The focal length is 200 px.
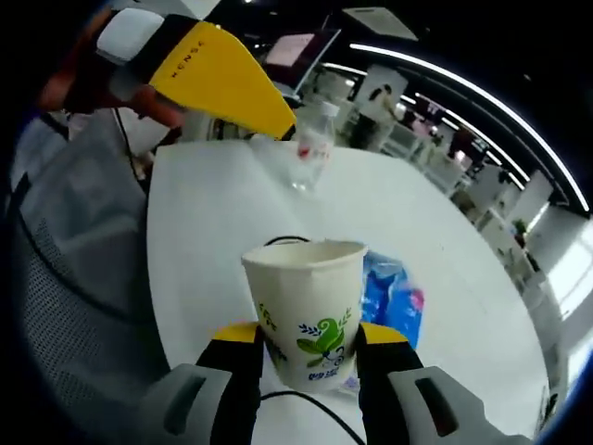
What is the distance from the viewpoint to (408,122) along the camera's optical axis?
8.143 feet

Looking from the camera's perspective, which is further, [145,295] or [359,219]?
[359,219]

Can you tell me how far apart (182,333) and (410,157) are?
10.560ft

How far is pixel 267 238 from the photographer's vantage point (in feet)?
0.896

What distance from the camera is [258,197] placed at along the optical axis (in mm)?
331

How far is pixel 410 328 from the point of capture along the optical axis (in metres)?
0.204

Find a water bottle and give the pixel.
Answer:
(313, 148)

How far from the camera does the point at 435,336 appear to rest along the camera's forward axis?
0.234m

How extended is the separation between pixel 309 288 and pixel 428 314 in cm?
31.2

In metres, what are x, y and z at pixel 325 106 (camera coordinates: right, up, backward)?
(0.035, 0.212, -0.281)

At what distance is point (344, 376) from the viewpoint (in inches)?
3.37

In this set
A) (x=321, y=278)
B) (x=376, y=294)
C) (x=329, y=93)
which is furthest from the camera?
(x=329, y=93)

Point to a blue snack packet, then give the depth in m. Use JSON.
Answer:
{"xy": [394, 297], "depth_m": 0.222}

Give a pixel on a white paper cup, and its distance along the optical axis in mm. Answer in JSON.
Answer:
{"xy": [306, 311], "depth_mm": 69}

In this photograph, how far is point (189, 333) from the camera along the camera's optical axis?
5.99 inches

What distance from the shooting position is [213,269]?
21.3 centimetres

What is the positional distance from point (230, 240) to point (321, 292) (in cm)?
21.1

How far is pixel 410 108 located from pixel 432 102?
0.432m

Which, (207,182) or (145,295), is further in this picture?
(207,182)

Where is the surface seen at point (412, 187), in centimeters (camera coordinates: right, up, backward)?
(42.8, 17.3, -68.2)
